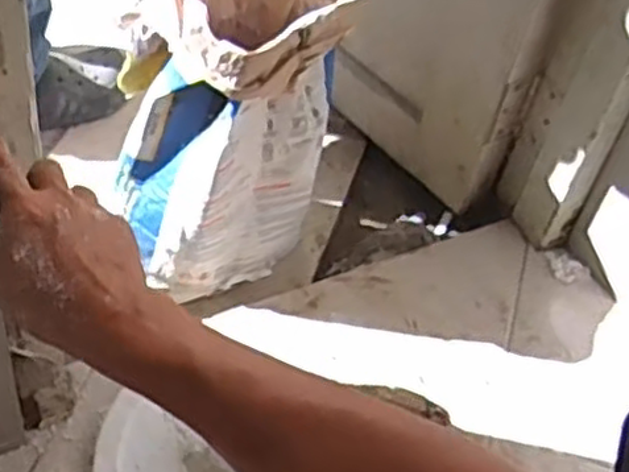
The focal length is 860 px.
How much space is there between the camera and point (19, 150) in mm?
600

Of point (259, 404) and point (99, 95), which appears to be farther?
point (99, 95)

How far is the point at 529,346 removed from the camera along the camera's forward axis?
3.561 feet

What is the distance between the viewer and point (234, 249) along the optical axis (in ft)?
3.401

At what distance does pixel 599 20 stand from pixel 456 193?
33.3 cm

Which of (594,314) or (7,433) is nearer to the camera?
(7,433)

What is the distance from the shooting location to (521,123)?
46.44 inches

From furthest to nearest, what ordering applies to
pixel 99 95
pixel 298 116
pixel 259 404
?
1. pixel 99 95
2. pixel 298 116
3. pixel 259 404

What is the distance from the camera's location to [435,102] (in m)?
1.232

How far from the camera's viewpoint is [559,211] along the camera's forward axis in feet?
3.787

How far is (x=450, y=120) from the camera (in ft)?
4.009

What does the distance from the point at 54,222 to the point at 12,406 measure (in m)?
0.402

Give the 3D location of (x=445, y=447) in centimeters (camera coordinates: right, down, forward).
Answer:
(5.7, 9.5, 40.7)

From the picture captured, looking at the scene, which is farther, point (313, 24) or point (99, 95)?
point (99, 95)

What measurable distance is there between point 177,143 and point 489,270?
1.570 ft

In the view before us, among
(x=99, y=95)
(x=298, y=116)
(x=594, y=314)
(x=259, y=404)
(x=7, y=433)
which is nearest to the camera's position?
(x=259, y=404)

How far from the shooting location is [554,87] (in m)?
1.104

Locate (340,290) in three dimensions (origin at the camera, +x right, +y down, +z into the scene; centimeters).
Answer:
(3.1, 6.9, 112.3)

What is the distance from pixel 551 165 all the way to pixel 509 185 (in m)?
0.133

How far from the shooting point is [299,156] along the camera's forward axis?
102.0 centimetres

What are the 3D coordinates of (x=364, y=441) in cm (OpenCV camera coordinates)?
(2.2, 9.7, 42.0)

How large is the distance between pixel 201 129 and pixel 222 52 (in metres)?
0.122

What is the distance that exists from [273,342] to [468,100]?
432mm
